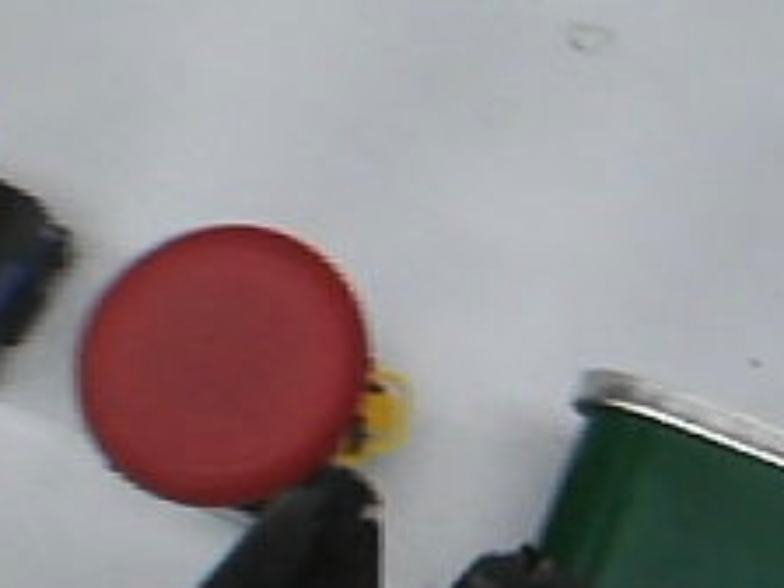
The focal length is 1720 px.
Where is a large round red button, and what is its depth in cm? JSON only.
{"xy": [225, 351], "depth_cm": 23.2}
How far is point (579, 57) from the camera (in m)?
0.331
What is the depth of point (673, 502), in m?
0.241
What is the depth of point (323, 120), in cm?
32.0
